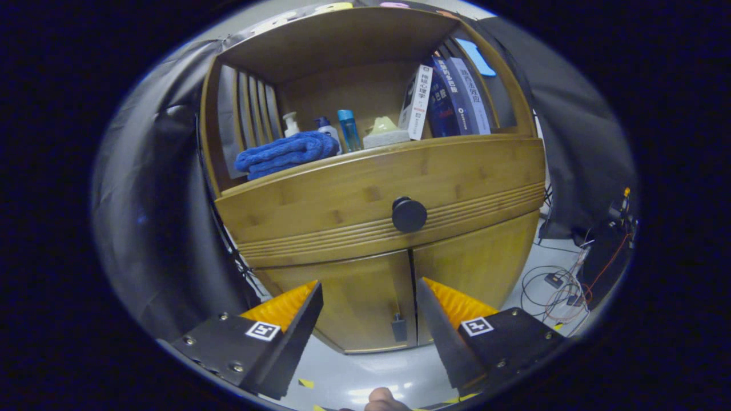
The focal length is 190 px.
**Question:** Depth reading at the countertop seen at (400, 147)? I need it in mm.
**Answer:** 207

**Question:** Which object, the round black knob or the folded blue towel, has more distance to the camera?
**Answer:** folded blue towel

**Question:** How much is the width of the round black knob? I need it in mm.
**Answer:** 40

